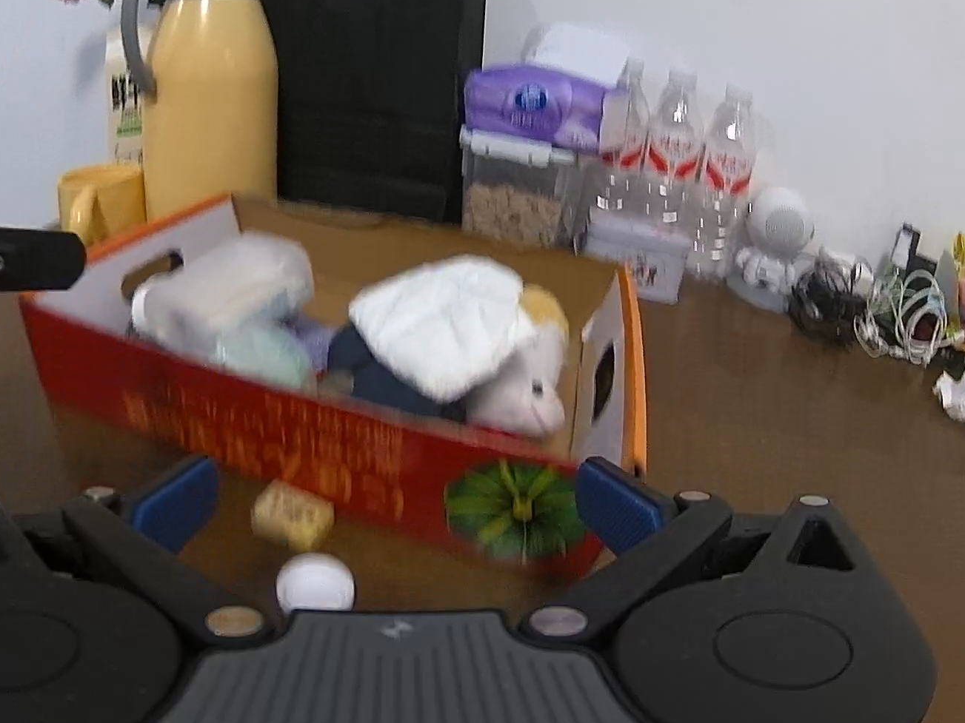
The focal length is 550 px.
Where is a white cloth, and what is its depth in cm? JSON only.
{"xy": [444, 325], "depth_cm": 25.8}
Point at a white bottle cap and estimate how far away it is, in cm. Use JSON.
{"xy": [313, 582], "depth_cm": 19.8}
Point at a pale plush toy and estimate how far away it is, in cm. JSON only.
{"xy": [518, 402], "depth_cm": 26.5}
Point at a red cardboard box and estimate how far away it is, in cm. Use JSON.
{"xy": [481, 492], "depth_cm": 20.3}
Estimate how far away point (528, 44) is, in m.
0.511
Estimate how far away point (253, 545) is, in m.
0.222
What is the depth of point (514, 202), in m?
0.506
